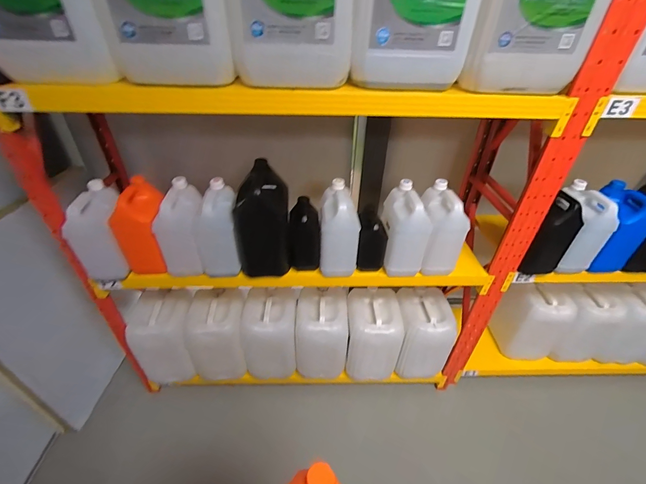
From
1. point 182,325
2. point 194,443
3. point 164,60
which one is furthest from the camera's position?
point 194,443

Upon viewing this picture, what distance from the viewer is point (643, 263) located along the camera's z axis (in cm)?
113.7

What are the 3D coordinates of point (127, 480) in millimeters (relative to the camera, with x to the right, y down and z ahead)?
(-915, 1121, 1477)

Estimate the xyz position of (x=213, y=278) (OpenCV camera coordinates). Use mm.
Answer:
(-390, 132, 1120)

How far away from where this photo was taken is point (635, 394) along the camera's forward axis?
1647mm

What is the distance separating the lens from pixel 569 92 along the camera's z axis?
791mm

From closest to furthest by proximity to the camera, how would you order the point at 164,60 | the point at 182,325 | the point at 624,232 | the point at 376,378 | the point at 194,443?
the point at 164,60 → the point at 624,232 → the point at 182,325 → the point at 376,378 → the point at 194,443

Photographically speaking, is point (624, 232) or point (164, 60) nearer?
point (164, 60)

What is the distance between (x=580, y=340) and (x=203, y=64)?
189.9cm

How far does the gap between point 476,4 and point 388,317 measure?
1034mm

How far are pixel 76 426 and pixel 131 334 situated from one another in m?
0.621

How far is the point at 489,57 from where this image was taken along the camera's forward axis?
0.741 m

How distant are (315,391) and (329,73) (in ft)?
4.482

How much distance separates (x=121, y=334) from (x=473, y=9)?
5.186 feet

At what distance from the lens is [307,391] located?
1529mm

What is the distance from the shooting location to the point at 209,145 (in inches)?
41.60

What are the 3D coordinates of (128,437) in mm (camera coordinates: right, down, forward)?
(-924, 936, 1501)

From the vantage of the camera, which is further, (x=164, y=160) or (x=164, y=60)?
(x=164, y=160)

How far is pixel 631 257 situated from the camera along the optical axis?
3.681 ft

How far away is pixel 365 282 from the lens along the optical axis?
1152 mm

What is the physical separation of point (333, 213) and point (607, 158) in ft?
4.441

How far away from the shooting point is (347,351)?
136.0 centimetres
